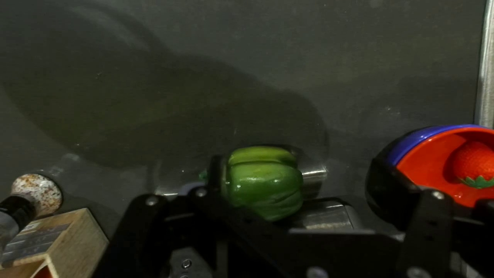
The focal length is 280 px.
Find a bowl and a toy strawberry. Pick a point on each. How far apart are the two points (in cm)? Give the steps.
Bowl: pixel (424, 164), depth ≈ 34.2 cm
Toy strawberry: pixel (474, 155), depth ≈ 31.5 cm
Gap across the image ≈ 4.0 cm
Depth gap = 34.2 − 31.5 = 2.7 cm
Distance = √(gap across the image² + depth gap²) = √(4.0² + 2.7²) = 4.8 cm
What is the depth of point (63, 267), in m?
0.327
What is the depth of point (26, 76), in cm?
32.2
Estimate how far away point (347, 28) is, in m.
0.295
